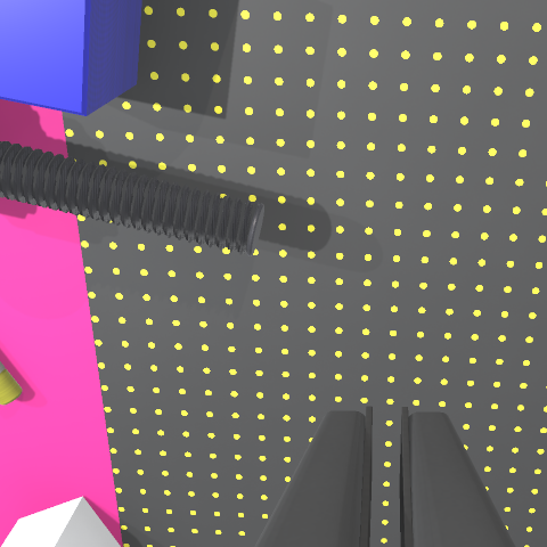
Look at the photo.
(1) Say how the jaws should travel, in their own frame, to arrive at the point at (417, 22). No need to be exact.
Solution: right 0.01 m, up 0.04 m, forward 0.17 m
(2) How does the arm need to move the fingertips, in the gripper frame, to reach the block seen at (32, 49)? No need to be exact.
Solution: left 0.10 m, up 0.04 m, forward 0.13 m
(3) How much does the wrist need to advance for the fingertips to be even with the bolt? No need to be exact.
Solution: 0.15 m
